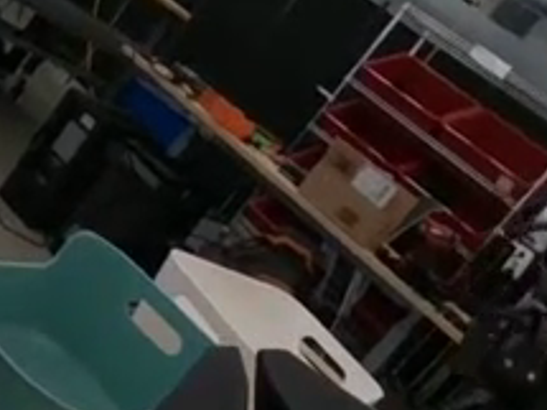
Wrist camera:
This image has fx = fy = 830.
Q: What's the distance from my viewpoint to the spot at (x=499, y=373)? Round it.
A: Somewhere near 0.6 m.
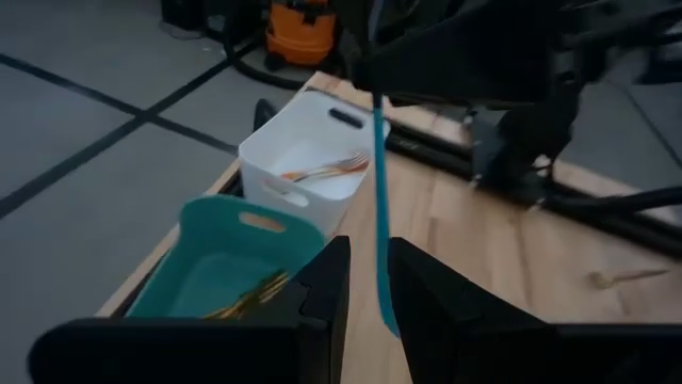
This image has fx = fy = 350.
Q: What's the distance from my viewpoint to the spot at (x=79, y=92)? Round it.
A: Somewhere near 1.8 m.
